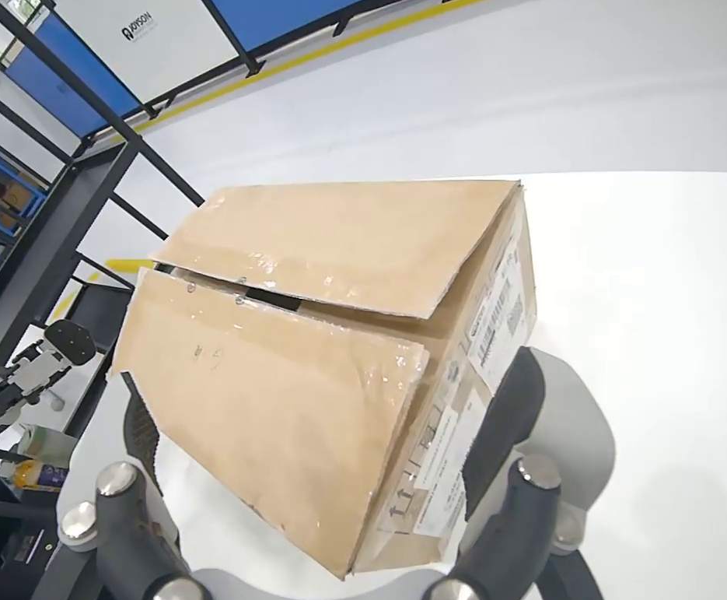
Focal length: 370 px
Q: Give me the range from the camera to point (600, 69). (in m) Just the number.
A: 1.347
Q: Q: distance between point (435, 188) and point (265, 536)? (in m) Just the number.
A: 0.365
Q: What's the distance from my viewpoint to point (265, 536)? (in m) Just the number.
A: 0.364
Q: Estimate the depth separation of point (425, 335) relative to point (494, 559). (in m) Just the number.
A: 0.149
